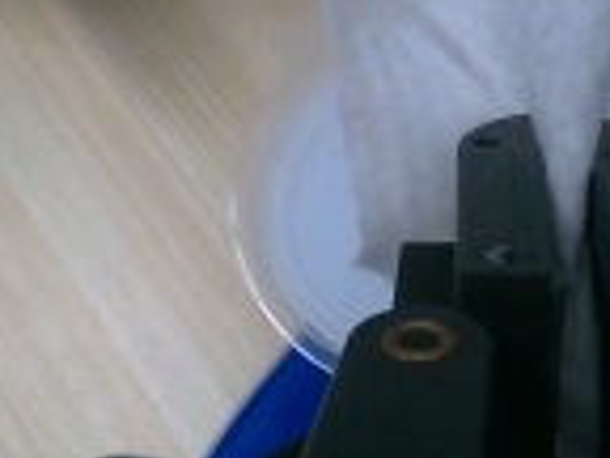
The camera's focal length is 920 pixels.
- Depth estimate for the surface at (349, 388), please. In millimeters, please. Reply in plain English.
- Approximately 68 mm.
- depth of the surface at (243, 23) relative to the surface at (468, 146), how much more
In millimeters, please. Reply in plain English.
- 116 mm.
- please estimate depth for the surface at (180, 205)
In millimeters, please. Reply in plain English.
- 208 mm, roughly.
- Depth of the surface at (366, 201) from the viewer? In millimeters, please. Reply in plain English.
- Maybe 132 mm.
- Range to the surface at (485, 426)? In millimeters, please. Reply in plain English.
- Looks like 63 mm.
- Could you estimate how far the surface at (2, 133) is from the camera? In millimeters, please. Reply in plain English.
- It's roughly 224 mm from the lens.
